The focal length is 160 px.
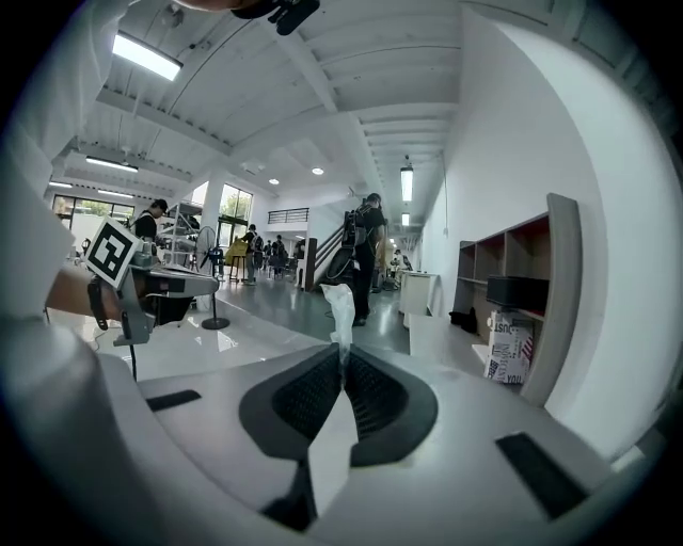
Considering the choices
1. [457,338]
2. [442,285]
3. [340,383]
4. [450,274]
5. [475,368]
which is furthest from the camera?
[442,285]

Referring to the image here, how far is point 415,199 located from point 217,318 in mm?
5080

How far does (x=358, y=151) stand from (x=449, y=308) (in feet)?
8.007

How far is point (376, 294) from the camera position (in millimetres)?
4551

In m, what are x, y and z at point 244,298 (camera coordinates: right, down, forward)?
(-1.786, 0.547, 2.568)

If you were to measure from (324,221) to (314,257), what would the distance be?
1.202 m

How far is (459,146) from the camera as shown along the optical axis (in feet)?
3.956

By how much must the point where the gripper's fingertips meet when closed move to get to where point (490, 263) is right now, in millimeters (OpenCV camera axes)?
(818, -73, 609)

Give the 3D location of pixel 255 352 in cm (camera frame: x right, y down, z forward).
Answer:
(-101.0, 96.2, 155.2)

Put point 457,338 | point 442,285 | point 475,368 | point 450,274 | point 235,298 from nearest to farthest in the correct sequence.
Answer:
point 475,368, point 457,338, point 450,274, point 442,285, point 235,298

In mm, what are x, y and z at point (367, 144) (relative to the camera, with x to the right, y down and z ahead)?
(338, -1843, 2046)

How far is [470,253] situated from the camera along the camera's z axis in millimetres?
1008

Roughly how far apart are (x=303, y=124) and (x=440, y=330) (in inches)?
97.03

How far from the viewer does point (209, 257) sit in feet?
6.141

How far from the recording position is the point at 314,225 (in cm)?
396.4

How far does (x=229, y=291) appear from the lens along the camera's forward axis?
2.826m

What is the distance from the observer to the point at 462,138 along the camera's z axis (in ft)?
3.521

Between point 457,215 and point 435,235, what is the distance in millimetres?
1310

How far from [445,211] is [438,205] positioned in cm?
61.6

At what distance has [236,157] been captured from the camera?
6.868 feet

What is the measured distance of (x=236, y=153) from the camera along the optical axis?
6.524 feet

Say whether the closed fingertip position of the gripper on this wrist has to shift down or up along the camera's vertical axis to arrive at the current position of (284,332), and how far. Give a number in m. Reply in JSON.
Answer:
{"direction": "down", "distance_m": 0.694}

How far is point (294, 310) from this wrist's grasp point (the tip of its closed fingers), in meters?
2.449

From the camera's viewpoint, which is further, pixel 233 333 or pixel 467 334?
pixel 233 333

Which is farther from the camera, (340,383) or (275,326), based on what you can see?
(275,326)

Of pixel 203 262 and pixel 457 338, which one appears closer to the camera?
pixel 457 338

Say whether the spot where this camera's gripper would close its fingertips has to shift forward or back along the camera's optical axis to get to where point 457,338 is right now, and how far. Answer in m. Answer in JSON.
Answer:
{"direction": "forward", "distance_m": 0.664}
